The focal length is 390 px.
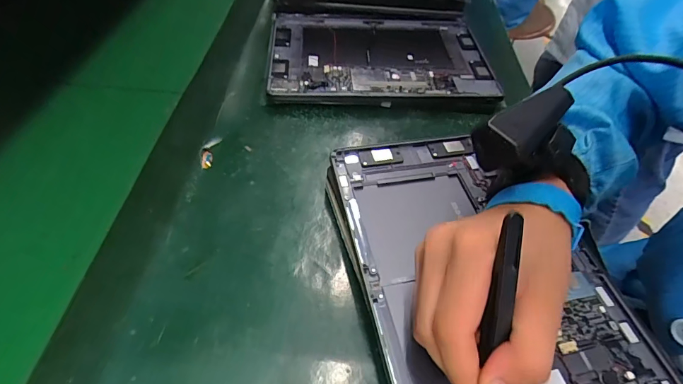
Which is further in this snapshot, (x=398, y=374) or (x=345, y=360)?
(x=345, y=360)

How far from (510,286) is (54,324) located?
282mm

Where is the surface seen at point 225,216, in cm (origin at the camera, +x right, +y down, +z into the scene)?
(-9.4, 2.0, 32.2)

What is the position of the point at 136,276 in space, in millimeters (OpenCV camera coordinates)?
(-146, 60, 285)

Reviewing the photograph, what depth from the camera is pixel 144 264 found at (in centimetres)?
29.2

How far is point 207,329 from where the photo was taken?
0.866ft

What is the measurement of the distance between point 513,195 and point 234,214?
0.212 meters

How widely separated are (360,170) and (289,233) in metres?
0.078

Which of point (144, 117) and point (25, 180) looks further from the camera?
point (144, 117)

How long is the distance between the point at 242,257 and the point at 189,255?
3.9 cm

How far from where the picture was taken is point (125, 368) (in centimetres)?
24.5

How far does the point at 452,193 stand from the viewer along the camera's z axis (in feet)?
1.059

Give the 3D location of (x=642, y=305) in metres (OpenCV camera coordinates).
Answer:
(0.304, 0.114, 0.392)

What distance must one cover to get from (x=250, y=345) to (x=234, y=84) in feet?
0.939

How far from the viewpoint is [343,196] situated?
1.028ft

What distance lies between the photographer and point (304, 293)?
0.285 m

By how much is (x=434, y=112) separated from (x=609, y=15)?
17.1 cm

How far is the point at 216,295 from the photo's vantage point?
11.06 inches

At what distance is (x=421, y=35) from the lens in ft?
1.701

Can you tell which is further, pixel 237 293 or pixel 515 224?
pixel 237 293

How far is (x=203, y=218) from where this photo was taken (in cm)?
32.0

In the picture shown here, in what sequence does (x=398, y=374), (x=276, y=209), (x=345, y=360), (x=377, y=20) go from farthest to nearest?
(x=377, y=20), (x=276, y=209), (x=345, y=360), (x=398, y=374)

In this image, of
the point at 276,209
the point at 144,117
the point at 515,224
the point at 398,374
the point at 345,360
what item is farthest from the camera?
the point at 144,117
